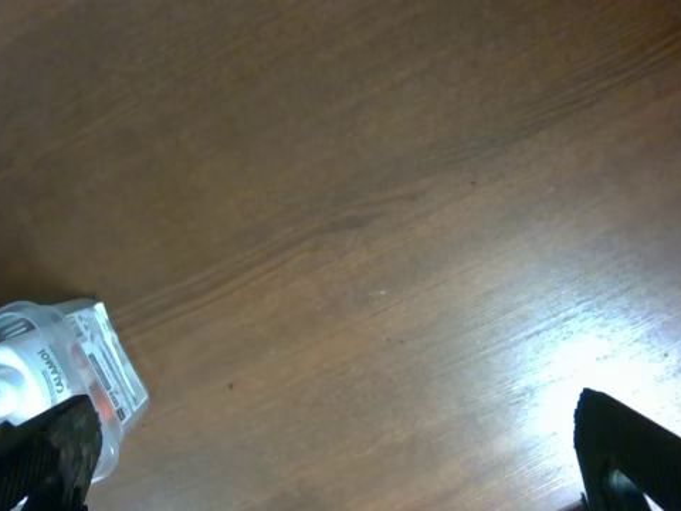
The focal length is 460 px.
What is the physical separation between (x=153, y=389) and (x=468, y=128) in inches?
13.80

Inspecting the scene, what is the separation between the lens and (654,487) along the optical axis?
69mm

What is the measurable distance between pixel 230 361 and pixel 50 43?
309mm

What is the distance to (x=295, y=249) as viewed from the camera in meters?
0.39

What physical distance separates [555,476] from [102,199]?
18.24 inches

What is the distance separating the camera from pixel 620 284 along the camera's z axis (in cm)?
40.2

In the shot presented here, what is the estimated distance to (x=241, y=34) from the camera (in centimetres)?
37.6

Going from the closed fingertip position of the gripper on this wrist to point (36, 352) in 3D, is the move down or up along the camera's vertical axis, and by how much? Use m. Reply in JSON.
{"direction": "down", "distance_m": 0.030}

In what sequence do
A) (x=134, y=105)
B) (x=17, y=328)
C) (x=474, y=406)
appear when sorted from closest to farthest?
(x=17, y=328)
(x=134, y=105)
(x=474, y=406)

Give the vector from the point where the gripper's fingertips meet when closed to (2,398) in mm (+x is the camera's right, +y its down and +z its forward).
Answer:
(-212, 57, 188)

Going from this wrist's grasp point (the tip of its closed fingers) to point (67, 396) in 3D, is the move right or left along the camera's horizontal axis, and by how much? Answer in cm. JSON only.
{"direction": "left", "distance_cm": 17.9}

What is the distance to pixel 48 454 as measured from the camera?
71 mm

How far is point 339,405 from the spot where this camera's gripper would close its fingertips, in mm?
322

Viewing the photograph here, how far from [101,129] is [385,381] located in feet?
1.06

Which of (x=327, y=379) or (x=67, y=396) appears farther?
(x=327, y=379)

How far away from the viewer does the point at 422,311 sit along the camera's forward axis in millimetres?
398

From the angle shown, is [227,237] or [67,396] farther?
[227,237]

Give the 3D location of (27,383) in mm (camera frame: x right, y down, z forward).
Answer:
(-208, 85, 294)

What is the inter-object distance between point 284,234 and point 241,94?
12.2 centimetres

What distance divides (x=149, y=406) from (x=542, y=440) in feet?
1.14

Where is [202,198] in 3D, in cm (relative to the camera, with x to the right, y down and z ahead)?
(-11.7, -4.9, 38.5)

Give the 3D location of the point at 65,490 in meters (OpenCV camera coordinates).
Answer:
(-0.050, 0.043, 0.081)

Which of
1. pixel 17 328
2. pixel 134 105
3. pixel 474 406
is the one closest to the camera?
pixel 17 328

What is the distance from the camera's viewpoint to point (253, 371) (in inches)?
15.66

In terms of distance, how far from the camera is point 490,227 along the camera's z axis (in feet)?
1.29

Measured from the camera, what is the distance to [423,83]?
383 millimetres

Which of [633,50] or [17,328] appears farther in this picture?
[633,50]
